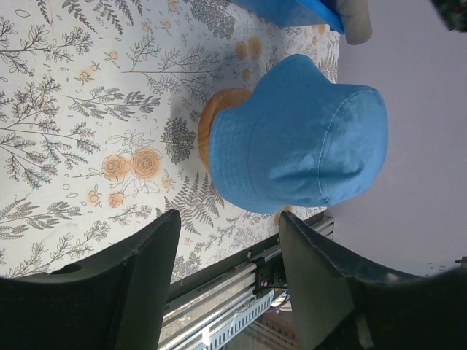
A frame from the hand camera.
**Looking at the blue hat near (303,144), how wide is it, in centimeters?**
20.6 cm

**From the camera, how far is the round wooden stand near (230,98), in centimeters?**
43.1 cm

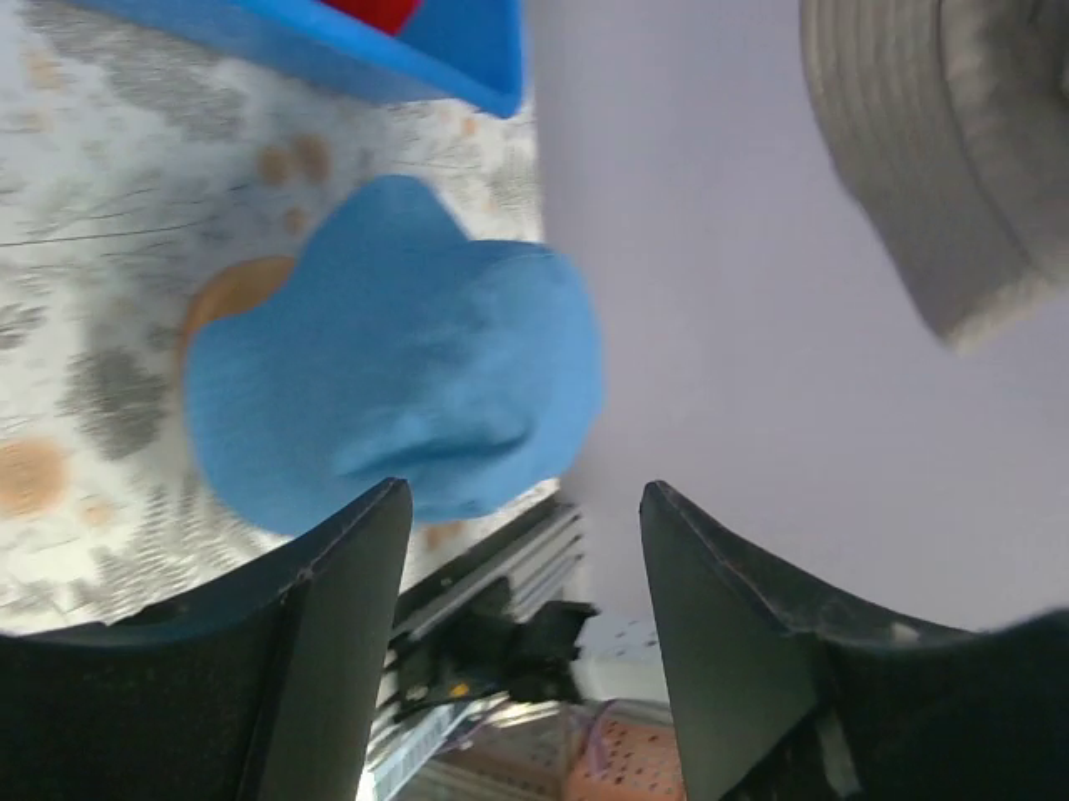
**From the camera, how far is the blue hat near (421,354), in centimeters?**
29.3 cm

